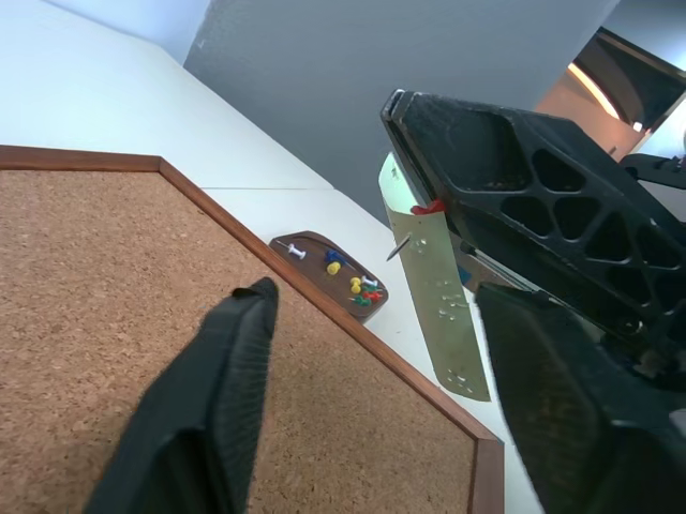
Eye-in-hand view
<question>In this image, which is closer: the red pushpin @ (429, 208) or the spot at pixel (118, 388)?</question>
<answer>the red pushpin @ (429, 208)</answer>
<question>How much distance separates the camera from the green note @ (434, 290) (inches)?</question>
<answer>4 inches</answer>
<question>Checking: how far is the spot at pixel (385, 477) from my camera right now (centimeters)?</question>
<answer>18 centimeters</answer>
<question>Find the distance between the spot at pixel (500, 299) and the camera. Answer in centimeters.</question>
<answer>9 centimeters</answer>
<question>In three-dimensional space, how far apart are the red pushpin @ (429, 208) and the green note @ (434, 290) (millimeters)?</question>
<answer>22 millimeters</answer>
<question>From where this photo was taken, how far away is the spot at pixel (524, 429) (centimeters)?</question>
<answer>8 centimeters</answer>
